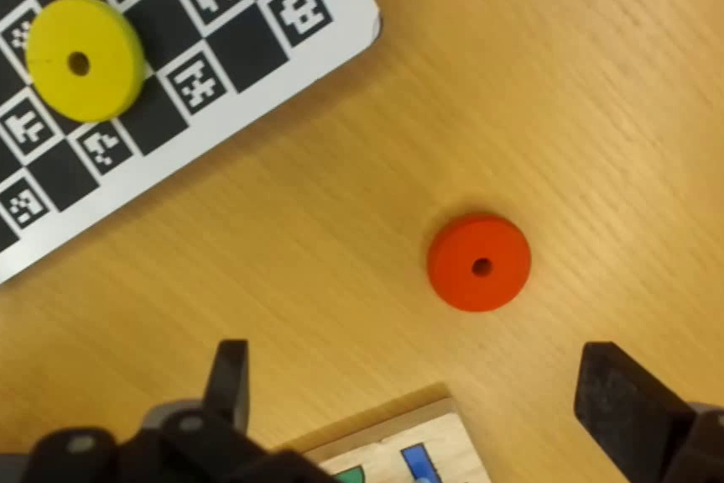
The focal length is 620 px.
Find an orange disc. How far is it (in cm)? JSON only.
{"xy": [481, 254], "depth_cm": 22.3}
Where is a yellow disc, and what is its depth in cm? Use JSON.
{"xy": [82, 48], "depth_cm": 19.1}
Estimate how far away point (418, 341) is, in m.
0.248
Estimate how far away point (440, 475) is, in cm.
25.7
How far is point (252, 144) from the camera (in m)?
0.223
